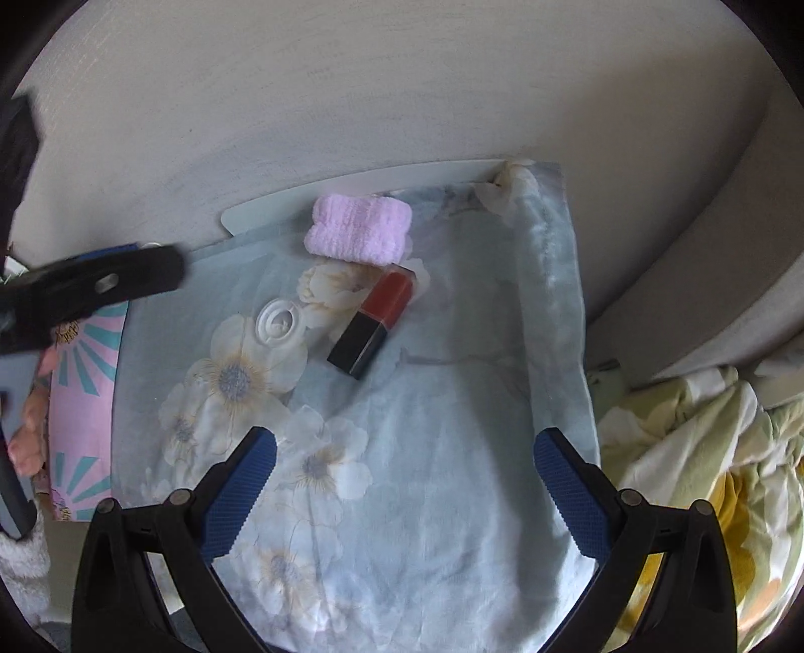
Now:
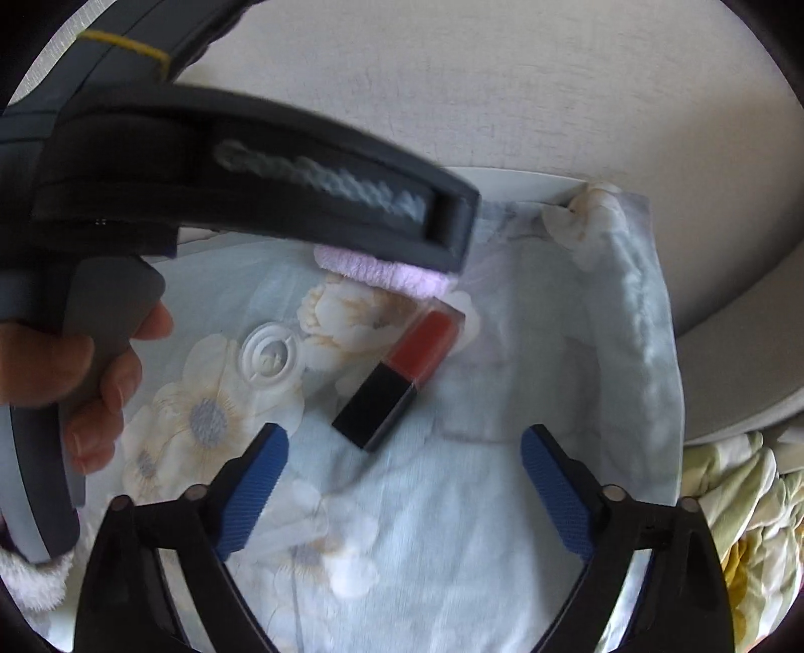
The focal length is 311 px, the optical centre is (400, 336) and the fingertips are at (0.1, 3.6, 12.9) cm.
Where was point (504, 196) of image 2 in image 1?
[443, 181]
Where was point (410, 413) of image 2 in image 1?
[383, 347]
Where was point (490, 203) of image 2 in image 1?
[433, 188]
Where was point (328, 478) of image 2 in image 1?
[328, 405]
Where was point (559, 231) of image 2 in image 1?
[490, 202]
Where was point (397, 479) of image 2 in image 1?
[378, 397]
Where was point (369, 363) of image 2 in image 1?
[350, 315]
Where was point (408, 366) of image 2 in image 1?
[378, 313]
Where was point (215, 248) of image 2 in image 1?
[224, 251]
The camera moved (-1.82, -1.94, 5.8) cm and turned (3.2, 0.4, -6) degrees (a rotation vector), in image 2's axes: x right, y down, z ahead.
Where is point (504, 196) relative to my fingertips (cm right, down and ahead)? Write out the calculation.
In image 1: (443, 181)
Lens distortion: too large to triangulate
Depth: about 15.8 cm
Right of the camera: about 6.0 cm
Down from the camera: about -8.0 cm
From the fingertips = (right, down, depth) - fingertips = (6.0, -8.0, 15.8) - (0.1, 3.6, 12.9) = (5.9, -11.6, 2.9) cm
Between the fingers? no
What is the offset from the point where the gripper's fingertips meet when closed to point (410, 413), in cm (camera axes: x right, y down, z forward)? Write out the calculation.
In image 1: (383, 347)
Lens distortion: small
Without the rotation = (383, 347) rotated by (-3.2, -0.4, 6) degrees = (379, 362)
Parallax in y = 362 - 413 = -51 px
Pixels from centre = 362 - 336 = 26 px
Depth = (focal length * move down - pixels from centre * move ahead) / parallax = (311 * (-1.94) - 26 * 5.8) / (-51) = (-603.34 - 150.8) / (-51) = -754.14 / (-51) = 14.8 cm
Right of the camera = (x - centre x) * depth / focal length = (410 - 400) * 14.8 / 311 = 0.5 cm
Down from the camera = (y - centre y) * depth / focal length = (413 - 336) * 14.8 / 311 = 3.7 cm
From the fingertips = (right, down, depth) - fingertips = (0.5, 3.7, 14.8) - (0.1, 3.6, 12.9) = (0.4, 0.1, 1.9) cm
Between the fingers? no
